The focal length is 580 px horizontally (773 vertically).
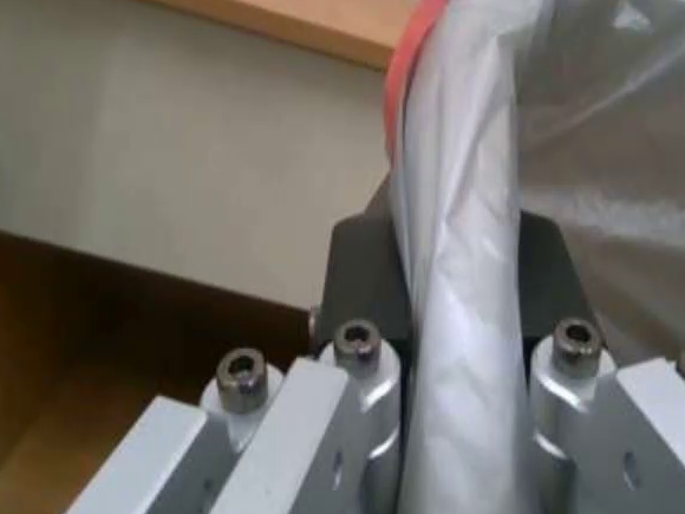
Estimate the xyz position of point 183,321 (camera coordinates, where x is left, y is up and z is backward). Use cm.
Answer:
(20.5, -6.2, -77.8)

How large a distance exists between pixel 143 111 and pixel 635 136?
33.5 centimetres

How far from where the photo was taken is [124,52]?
382mm

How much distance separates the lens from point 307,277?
0.428 m

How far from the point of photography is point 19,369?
0.554 m

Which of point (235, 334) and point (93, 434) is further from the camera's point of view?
point (235, 334)

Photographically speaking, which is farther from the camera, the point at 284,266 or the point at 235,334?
the point at 235,334

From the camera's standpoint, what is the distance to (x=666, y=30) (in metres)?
0.116

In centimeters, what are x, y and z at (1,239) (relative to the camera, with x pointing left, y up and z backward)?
(27.1, 1.2, -47.9)

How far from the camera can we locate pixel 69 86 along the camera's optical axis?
1.291 feet

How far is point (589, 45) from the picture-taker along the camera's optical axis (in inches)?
4.72

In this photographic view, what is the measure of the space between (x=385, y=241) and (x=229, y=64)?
288 mm

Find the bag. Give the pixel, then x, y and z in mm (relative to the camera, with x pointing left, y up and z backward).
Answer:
(643, 162), at (-76, 18, -140)

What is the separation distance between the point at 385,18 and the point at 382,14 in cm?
1.2

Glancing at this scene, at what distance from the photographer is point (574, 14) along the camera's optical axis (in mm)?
114

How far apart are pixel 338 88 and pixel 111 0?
0.494ft

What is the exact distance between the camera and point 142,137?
40.2 centimetres

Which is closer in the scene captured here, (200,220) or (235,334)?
(200,220)
